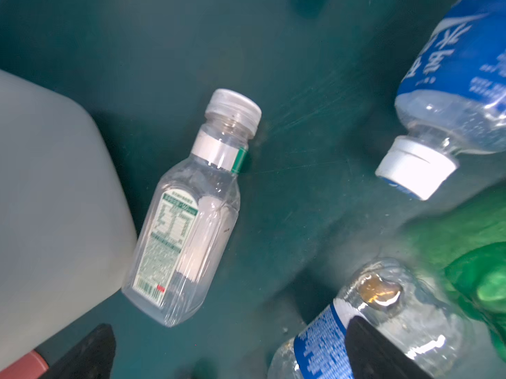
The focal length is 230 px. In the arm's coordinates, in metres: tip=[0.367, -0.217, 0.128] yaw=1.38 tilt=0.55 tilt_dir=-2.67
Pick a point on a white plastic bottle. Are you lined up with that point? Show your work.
White plastic bottle: pixel (193, 209)
Where the gripper would land: (269, 255)
Offset right in the picture ~ -0.041 m
Offset up in the picture ~ 0.041 m
Picture right, in the arm's axes = (cos(yaw), sin(yaw)) = (cos(1.38), sin(1.38)) = (0.190, 0.982)
Picture up, in the arm's axes = (-sin(yaw), cos(yaw)) = (-0.982, 0.190)
Move = offset right * picture right + offset up * picture up = -0.041 * (0.190, 0.982) + 0.041 * (-0.982, 0.190) = (-0.048, -0.032) m
New position = tip + move = (0.367, -0.217) + (-0.048, -0.032) = (0.319, -0.249) m
Distance to move = sqrt((-0.048)**2 + (-0.032)**2) = 0.058 m
Lined up (within 0.02 m)? 0.058 >= 0.02, so no
